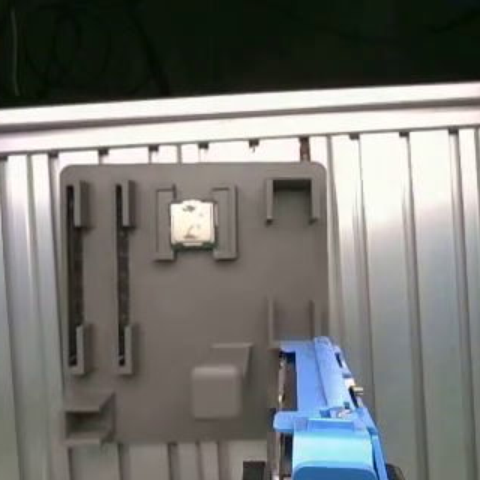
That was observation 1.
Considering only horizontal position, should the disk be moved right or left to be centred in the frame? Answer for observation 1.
Left.

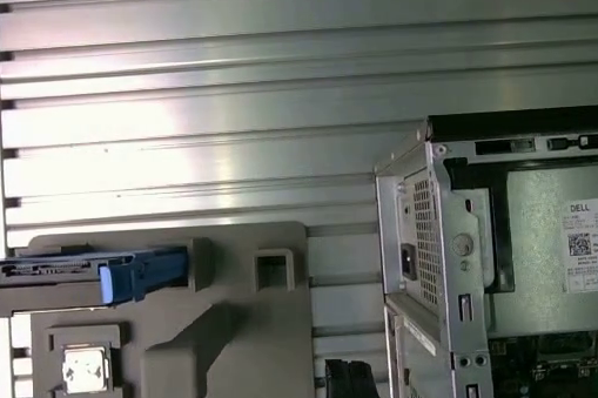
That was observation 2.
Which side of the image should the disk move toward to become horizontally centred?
Right.

